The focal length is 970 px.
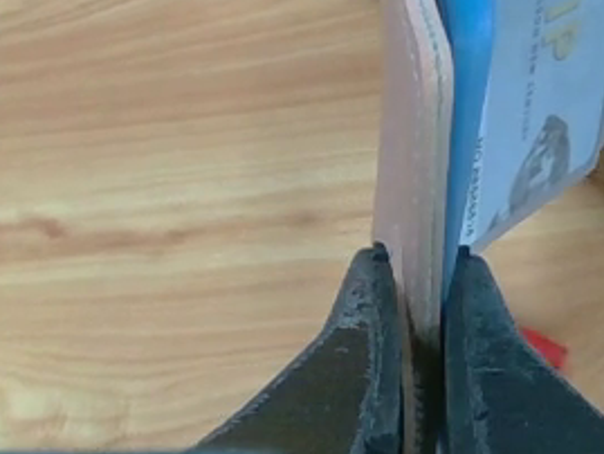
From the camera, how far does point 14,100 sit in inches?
17.46

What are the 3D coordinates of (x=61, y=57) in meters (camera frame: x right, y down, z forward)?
(-0.104, -0.075, 0.441)

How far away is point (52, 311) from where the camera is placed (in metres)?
0.419

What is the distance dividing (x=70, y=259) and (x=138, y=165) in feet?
0.156

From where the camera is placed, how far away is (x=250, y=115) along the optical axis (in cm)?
41.0

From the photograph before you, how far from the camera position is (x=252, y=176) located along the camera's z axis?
405 mm

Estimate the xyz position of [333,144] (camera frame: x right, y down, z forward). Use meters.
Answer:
(0.014, -0.034, 0.397)

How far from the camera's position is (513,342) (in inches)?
4.09

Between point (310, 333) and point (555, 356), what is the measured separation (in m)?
0.095

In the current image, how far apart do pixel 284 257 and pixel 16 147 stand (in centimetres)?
13.2

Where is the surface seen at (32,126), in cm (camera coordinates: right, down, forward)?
(-11.5, -4.4, 43.8)

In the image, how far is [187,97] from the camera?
0.420m

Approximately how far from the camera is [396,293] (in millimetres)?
123

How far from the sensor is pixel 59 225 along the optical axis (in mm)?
426

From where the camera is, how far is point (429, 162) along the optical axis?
0.108m
